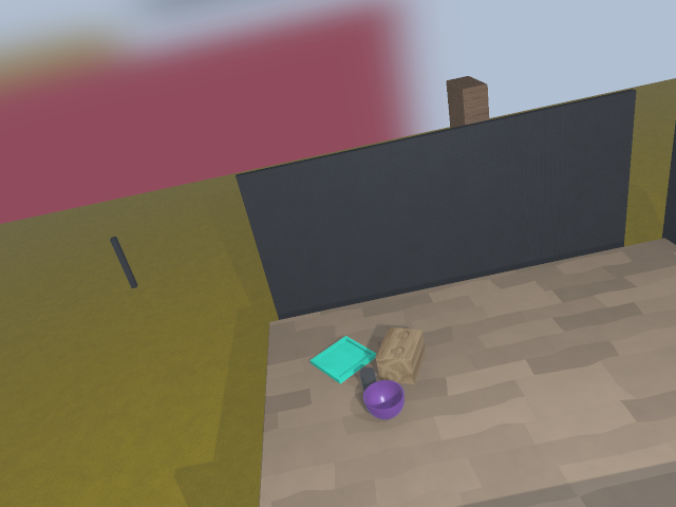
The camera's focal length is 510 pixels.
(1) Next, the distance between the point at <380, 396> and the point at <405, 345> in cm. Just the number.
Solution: 12.3
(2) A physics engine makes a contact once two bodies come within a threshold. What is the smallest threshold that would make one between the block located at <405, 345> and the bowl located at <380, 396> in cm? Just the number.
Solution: 4.3
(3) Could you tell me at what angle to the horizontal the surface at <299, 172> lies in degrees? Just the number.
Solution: 90
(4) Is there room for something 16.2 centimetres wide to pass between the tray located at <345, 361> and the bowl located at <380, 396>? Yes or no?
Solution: No.
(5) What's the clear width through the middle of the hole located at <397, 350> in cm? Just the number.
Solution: 3.0
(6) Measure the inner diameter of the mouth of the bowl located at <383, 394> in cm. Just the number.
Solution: 8.0
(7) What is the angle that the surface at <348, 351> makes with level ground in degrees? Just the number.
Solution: 0
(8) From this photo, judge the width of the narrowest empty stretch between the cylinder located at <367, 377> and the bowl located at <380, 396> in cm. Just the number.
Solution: 2.0
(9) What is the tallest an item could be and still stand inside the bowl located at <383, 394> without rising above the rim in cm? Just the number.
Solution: 4.4
